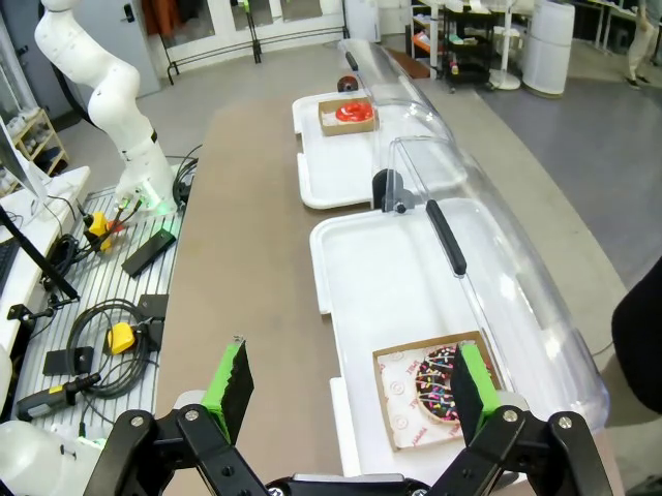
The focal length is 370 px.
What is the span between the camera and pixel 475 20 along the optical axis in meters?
2.49

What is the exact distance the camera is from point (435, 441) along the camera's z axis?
0.39 metres

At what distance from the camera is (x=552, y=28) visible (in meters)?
2.18

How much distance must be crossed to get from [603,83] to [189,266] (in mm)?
4270

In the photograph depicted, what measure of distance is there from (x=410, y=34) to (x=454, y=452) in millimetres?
3680

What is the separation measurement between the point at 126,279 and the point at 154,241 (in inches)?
4.80

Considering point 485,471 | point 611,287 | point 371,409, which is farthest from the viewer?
point 611,287

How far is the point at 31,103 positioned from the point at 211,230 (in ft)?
11.83

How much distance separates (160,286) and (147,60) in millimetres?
3595

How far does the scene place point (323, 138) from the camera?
826 mm

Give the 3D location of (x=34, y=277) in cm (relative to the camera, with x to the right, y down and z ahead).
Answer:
(-81.3, 5.6, 79.3)

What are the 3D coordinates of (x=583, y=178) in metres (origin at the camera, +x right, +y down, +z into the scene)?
(1.591, -0.497, 1.957)

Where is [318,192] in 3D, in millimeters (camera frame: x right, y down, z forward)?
(-26, -121, 698)

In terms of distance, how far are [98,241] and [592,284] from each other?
195.9 centimetres

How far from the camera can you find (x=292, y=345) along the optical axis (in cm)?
50.8

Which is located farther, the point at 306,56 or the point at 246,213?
the point at 306,56

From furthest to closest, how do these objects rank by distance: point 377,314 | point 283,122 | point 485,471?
point 283,122 → point 377,314 → point 485,471

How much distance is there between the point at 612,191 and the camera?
1.86 metres

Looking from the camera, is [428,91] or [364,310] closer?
[364,310]

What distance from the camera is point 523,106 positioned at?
8.432ft

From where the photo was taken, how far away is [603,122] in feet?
7.84

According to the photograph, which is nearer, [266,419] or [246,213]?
[266,419]

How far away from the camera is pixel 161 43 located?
3414mm
